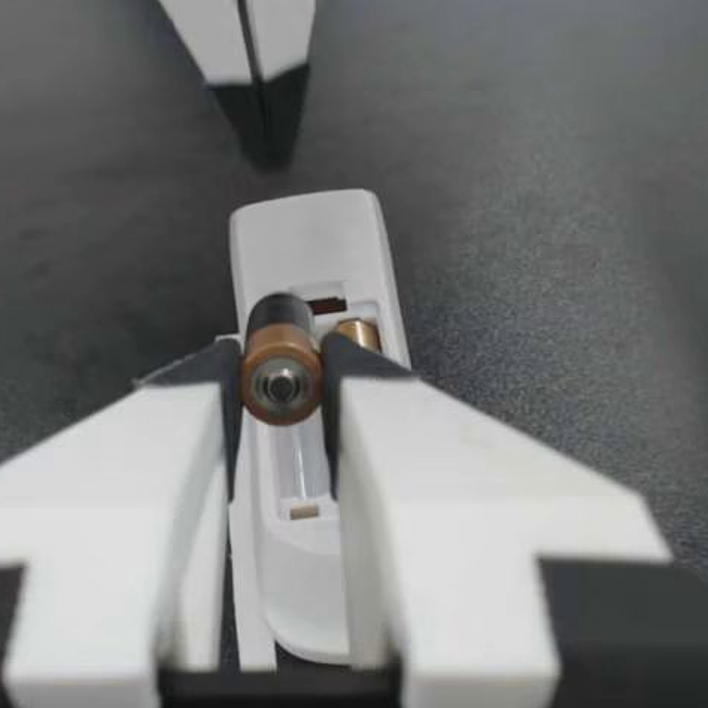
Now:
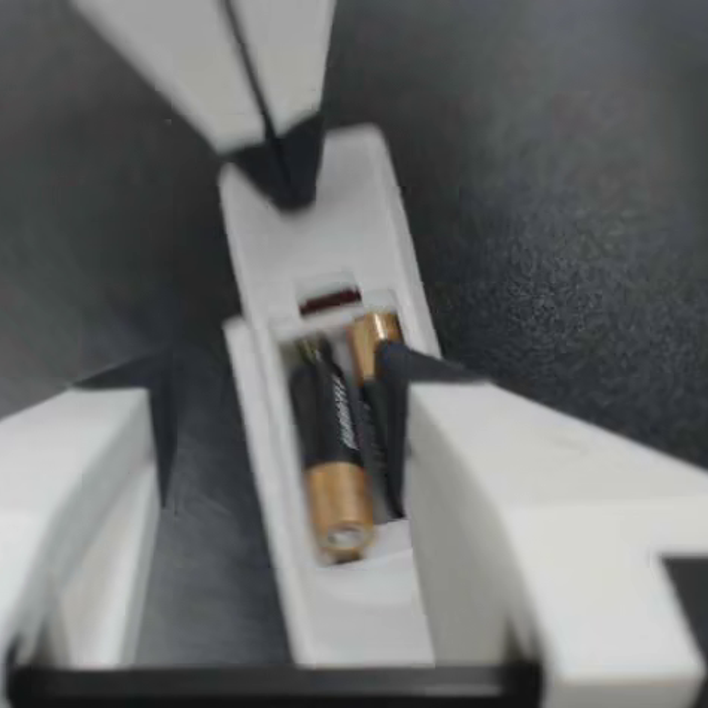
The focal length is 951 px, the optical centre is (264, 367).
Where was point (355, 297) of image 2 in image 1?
[342, 307]
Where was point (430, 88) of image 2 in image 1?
[420, 175]
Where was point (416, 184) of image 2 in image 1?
[402, 244]
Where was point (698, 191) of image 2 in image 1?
[645, 273]
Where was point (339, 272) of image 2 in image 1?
[332, 284]
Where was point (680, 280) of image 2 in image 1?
[627, 340]
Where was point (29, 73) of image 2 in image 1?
[72, 129]
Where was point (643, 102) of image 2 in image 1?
[601, 202]
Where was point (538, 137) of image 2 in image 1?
[511, 220]
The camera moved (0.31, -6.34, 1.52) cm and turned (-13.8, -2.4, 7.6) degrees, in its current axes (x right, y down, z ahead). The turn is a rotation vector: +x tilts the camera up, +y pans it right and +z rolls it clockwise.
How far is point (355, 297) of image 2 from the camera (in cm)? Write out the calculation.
In image 1: (342, 307)
Lens distortion: small
Without the rotation = (342, 307) rotated by (13.8, 2.4, -7.6) degrees = (362, 55)
Parallax in y = 55 - 297 = -242 px
Pixels from centre = 55 - 367 = -312 px
Depth = (focal length × move down - pixels from centre × move ahead) / parallax = (951 × (-6.34) - (-312) × 1.52) / (-242) = (-6029.34 - (-474.24)) / (-242) = -5555.1 / (-242) = 23.0 cm
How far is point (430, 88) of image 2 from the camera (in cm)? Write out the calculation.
In image 1: (420, 175)
Lens distortion: small
Without the rotation = (420, 175) rotated by (13.8, 2.4, -7.6) degrees = (431, -107)
Parallax in y = -107 - 88 = -195 px
Pixels from centre = -107 - 367 = -474 px
Depth = (focal length × move down - pixels from centre × move ahead) / parallax = (951 × (-6.34) - (-474) × 1.52) / (-195) = (-6029.34 - (-720.48)) / (-195) = -5308.86 / (-195) = 27.2 cm
